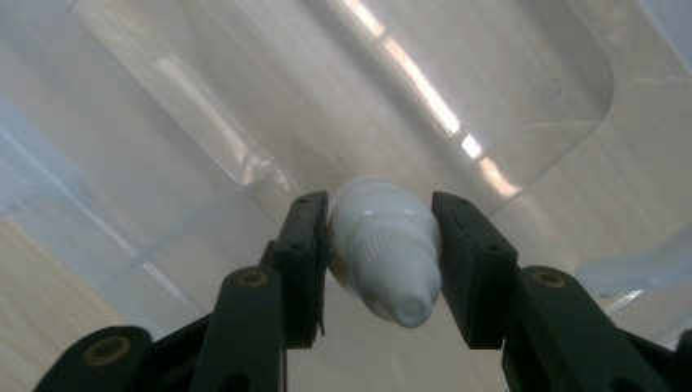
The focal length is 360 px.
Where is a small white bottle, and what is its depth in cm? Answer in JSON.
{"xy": [384, 252], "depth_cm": 7.6}
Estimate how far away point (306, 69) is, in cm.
17.2
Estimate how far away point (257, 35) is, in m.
0.168
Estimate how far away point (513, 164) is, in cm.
18.1
